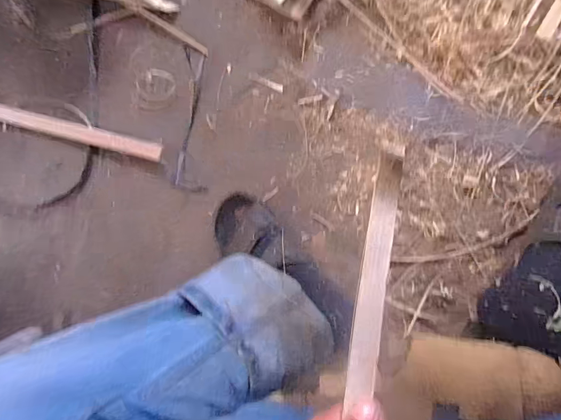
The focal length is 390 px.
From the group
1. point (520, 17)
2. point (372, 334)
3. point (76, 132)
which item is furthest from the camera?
point (76, 132)

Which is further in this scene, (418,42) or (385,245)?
(418,42)

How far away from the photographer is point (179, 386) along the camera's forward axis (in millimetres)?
345

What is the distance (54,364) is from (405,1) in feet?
1.89

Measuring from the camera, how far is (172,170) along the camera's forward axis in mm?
631

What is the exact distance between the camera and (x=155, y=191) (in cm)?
64.2

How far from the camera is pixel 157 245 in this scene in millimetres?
645

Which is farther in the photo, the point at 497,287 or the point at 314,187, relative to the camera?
the point at 314,187

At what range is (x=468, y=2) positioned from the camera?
1.632 ft

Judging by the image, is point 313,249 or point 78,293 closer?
point 313,249

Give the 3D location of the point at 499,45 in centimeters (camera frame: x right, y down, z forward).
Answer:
(30.3, -22.7, 49.5)

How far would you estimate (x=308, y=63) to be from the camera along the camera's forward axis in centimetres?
57.1

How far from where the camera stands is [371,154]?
0.56 meters

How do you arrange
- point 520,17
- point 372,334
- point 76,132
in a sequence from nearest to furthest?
point 372,334 → point 520,17 → point 76,132

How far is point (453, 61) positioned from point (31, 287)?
30.17 inches

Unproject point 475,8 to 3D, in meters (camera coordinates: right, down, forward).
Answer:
(0.271, -0.279, 0.496)

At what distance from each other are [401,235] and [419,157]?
11.9 centimetres

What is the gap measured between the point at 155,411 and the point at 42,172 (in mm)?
537

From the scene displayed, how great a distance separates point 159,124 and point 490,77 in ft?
1.65

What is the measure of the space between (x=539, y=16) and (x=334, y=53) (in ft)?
0.91

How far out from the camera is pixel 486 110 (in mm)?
508

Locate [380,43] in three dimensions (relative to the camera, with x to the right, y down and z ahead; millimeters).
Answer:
(148, -245, 538)

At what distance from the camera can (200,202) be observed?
24.47 inches
